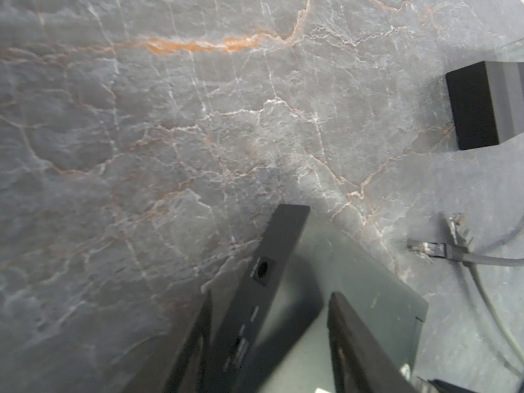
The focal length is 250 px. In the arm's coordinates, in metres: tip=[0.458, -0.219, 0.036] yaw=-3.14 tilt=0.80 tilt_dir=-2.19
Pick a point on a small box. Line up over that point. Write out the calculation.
Small box: pixel (492, 88)
Going straight down, the gripper lands at: (263, 311)
Gap right in the image ≈ 0.206 m
Gap up in the image ≈ 0.126 m
Image right, in the arm's axes = (cos(yaw), sin(yaw)) = (cos(-3.14), sin(-3.14)) = (-1.000, -0.002)
Image up, in the arm's axes = (-sin(yaw), cos(yaw)) = (0.002, -1.000)
Move = gap right · image right + gap up · image up = 0.206 · (-1.000, -0.002) + 0.126 · (0.002, -1.000) = (-0.206, -0.126) m
Goal = tip + move = (0.458, -0.219) + (-0.206, -0.126) = (0.252, -0.345) m
Distance to move = √((-0.206)² + (-0.126)²) = 0.241 m
Lined up already (within 0.02 m)? 0.241 ≥ 0.02, so no
